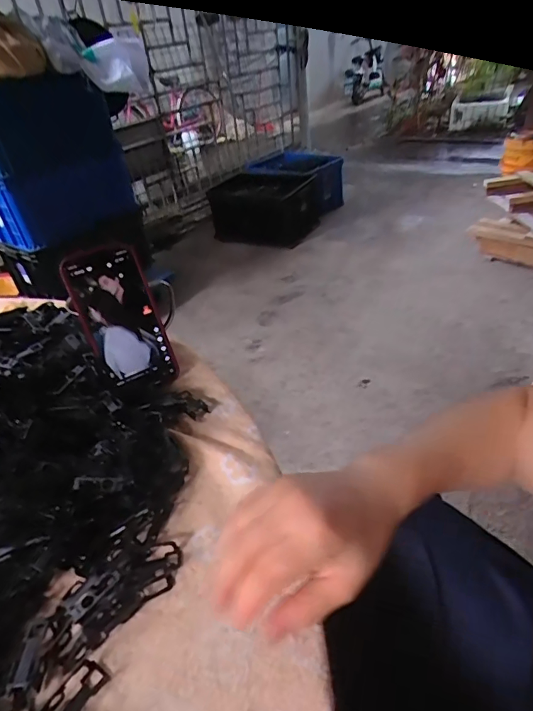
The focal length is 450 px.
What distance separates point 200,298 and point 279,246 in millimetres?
623

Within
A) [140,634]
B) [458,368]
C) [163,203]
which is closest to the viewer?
[140,634]

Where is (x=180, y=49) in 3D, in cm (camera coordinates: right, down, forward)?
(-29.2, -103.7, 150.7)

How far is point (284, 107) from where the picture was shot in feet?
5.08

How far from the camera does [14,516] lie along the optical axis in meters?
0.34

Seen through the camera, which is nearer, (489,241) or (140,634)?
(140,634)

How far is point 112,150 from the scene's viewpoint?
1.47m

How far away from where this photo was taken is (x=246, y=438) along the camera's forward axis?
0.43 metres

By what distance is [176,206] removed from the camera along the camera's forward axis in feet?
6.66

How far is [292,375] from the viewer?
160.9cm

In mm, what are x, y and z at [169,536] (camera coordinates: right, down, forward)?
(-77, 144, 357)

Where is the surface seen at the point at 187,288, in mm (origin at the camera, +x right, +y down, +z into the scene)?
(-349, -296, 1982)

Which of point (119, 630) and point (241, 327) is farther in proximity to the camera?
point (241, 327)

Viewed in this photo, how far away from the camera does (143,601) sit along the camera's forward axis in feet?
1.04

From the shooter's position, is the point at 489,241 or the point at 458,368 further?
the point at 489,241

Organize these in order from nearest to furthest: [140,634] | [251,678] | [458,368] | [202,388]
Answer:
[251,678] < [140,634] < [202,388] < [458,368]

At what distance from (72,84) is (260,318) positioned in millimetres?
994

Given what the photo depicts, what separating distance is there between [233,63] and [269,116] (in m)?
0.22

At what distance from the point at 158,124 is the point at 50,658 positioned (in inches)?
71.96

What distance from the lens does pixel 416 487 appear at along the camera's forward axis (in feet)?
1.04

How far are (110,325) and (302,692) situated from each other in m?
0.35

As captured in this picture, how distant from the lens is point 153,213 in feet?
6.59

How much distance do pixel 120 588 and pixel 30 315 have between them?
36.3cm
